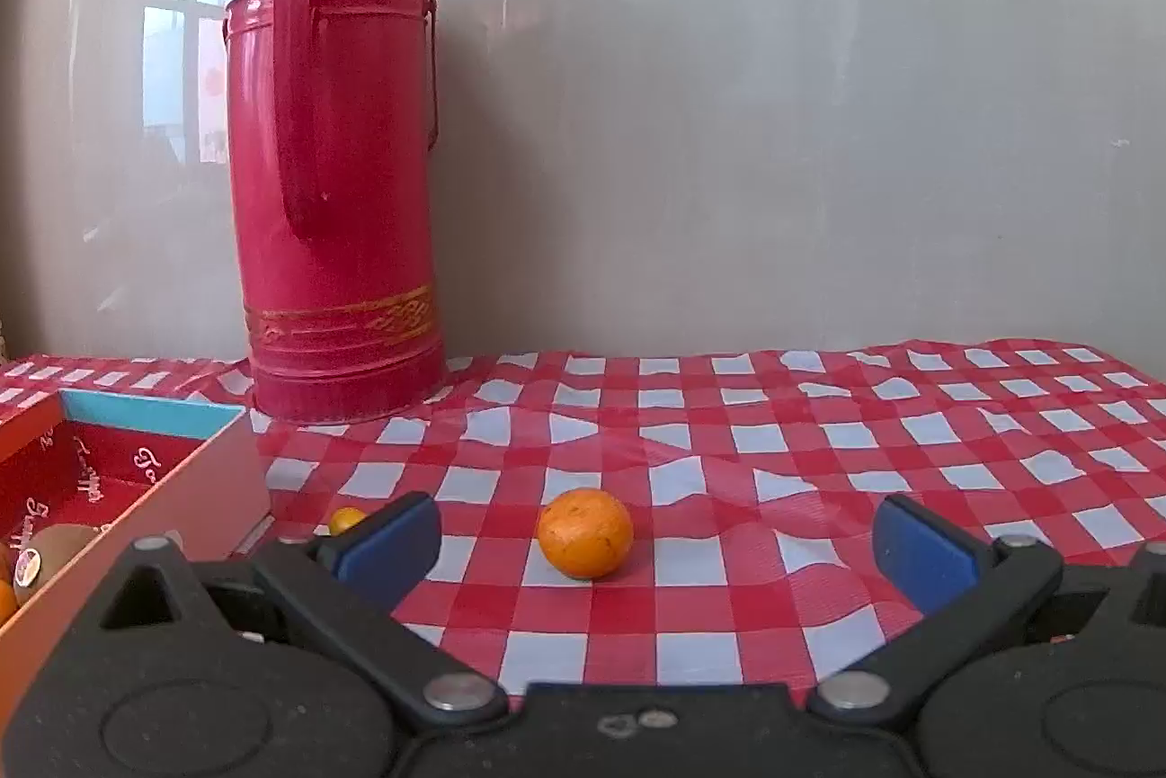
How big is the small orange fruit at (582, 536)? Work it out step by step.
Actual size ≈ 3.9 cm
Edges: (551, 563), (622, 502)
Apparent size = sqrt((622 - 551)^2 + (563 - 502)^2) = 94 px
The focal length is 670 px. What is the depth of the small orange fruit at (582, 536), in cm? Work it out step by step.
Depth = focal length * actual size / apparent size = 670 * 3.9 / 94 = 27.8 cm
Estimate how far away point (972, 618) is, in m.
0.068
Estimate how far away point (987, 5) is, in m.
0.479
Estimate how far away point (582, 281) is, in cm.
54.0
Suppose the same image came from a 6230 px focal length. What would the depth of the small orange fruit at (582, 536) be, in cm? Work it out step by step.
Depth = focal length * actual size / apparent size = 6230 * 3.9 / 94 = 258.5 cm
